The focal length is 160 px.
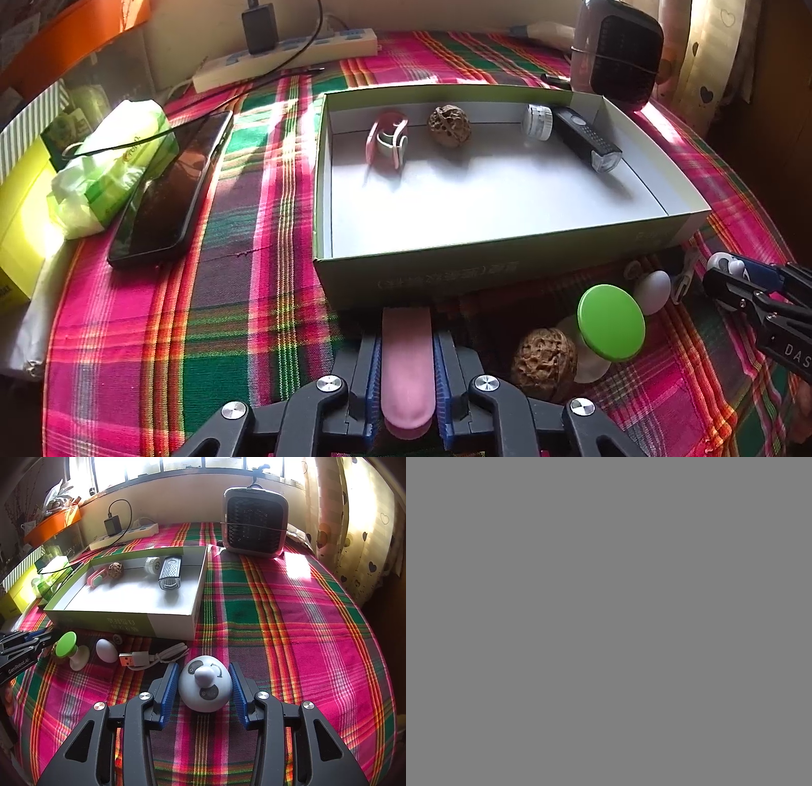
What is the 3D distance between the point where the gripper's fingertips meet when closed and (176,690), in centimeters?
2.8

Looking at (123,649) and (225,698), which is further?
(123,649)

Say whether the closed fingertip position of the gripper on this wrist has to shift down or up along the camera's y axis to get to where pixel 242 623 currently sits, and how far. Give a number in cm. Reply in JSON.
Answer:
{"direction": "up", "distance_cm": 3.9}

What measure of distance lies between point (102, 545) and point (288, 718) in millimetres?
593

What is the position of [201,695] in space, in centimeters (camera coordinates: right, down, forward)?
(0.0, 4.6, 9.7)

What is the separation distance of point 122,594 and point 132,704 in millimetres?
177

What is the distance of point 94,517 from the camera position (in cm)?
39.4

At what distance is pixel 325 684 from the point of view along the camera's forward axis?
4.22 inches

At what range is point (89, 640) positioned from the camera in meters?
0.152

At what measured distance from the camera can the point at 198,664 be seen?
0.366ft

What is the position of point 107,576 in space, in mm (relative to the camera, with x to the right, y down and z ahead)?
(-174, -93, 239)

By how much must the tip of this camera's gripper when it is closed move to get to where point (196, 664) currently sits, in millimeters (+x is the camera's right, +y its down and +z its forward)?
(-5, -9, -17)

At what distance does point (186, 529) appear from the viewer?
410mm

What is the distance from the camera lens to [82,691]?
11.3 cm

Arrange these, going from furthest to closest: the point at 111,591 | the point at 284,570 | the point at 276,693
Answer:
the point at 284,570 → the point at 111,591 → the point at 276,693

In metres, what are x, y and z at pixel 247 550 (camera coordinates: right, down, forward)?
(0.082, -0.135, 0.246)

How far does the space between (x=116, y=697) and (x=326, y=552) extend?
49.4cm

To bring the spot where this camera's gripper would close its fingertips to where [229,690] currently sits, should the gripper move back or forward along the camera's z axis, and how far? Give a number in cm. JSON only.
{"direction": "back", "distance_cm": 3.1}

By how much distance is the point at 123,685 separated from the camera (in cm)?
12.0

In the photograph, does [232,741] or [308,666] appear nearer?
[232,741]

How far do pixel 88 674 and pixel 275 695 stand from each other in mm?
179

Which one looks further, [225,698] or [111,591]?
[111,591]

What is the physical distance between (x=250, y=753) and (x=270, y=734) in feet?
0.188

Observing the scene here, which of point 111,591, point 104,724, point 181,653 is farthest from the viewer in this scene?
point 111,591

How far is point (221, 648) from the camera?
0.465ft

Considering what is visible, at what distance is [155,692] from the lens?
82mm

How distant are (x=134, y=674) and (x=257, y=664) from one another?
11.0cm
